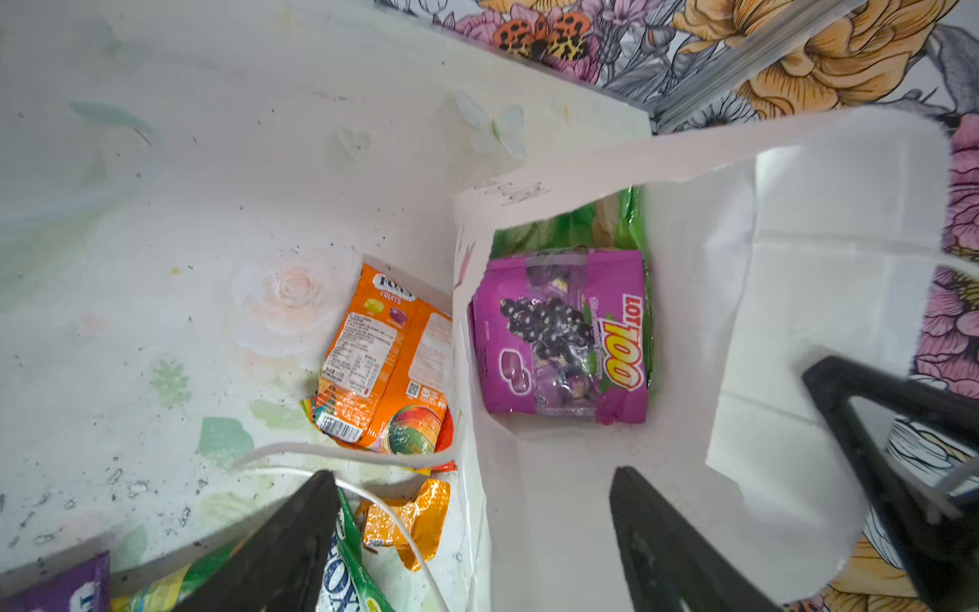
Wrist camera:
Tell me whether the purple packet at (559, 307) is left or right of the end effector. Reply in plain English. Right, I think.
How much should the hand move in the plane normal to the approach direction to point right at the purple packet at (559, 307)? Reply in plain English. Shift 7.0 centimeters to the right and 4.6 centimeters down.
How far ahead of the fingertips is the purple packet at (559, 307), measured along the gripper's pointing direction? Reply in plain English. That'd be 18.4 centimeters.
